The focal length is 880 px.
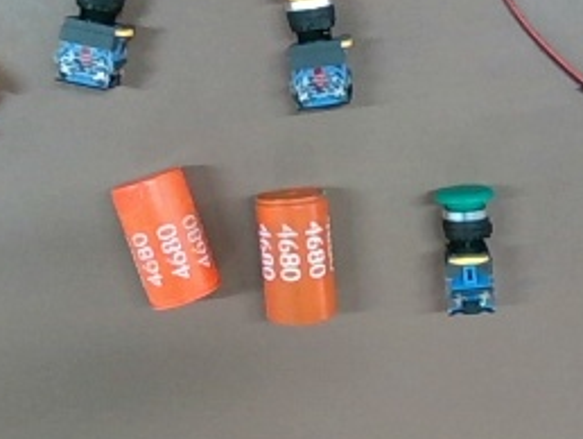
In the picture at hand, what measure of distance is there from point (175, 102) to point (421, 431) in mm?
275

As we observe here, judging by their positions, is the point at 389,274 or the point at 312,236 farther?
the point at 389,274

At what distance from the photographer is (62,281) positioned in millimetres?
606

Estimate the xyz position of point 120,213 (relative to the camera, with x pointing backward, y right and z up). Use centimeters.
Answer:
(-55.6, -10.4, 0.4)

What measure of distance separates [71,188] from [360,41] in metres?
0.214

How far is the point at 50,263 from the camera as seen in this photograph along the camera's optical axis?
0.605 meters

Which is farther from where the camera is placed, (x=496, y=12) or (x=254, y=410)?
(x=254, y=410)

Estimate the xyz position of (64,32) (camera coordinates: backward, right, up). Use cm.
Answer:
(-54.3, -13.7, 11.4)

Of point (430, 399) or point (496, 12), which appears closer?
point (496, 12)

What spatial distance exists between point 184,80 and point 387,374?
23.7 cm

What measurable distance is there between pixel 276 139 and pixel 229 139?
31 mm

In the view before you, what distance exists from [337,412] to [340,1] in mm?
274

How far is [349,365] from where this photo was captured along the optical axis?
0.595 metres

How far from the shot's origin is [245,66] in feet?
1.848

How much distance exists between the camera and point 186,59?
56.7 cm

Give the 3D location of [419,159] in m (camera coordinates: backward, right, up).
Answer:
(-0.562, 0.083, 0.039)

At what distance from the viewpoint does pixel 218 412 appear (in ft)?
2.008

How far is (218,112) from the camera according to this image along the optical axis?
1.876ft

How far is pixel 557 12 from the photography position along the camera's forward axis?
1.742ft

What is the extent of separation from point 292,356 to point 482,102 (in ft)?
0.692

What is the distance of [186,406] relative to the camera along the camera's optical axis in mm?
613
